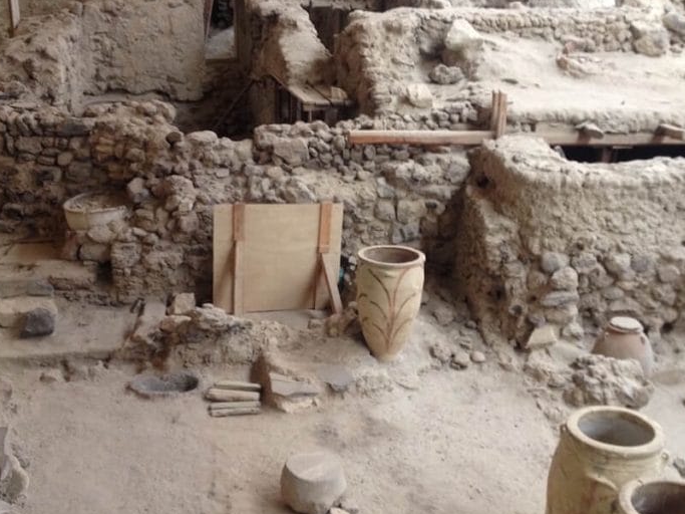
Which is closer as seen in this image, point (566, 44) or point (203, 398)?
point (203, 398)

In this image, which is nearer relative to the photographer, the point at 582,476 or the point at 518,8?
the point at 582,476

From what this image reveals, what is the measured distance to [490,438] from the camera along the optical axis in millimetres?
6424

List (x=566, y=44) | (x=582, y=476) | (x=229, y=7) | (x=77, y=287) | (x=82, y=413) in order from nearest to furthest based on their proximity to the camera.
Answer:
(x=582, y=476) < (x=82, y=413) < (x=77, y=287) < (x=566, y=44) < (x=229, y=7)

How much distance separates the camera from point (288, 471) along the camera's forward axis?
5469 millimetres

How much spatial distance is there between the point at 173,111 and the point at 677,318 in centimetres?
519

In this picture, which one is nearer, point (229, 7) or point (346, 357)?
point (346, 357)

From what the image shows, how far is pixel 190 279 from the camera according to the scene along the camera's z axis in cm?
813

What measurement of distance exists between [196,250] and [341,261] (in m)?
1.35

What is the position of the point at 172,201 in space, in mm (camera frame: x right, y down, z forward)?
(-1524, -498, 7936)

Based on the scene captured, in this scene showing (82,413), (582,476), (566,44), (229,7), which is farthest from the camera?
(229,7)

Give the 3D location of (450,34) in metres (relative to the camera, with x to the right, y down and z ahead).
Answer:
(1.19, -2.45, 9.72)

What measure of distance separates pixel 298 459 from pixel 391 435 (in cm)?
101

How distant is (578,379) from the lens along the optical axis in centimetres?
686

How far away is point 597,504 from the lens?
4463 millimetres

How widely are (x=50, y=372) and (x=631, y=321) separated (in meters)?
4.63

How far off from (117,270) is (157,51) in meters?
4.92

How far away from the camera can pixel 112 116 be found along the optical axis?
27.8ft

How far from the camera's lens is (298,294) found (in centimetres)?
806

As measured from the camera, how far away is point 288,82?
33.3 feet

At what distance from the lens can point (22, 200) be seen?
870cm

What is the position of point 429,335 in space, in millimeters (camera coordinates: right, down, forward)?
(752, 679, 7625)

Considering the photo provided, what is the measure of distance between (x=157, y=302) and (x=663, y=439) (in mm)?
4782
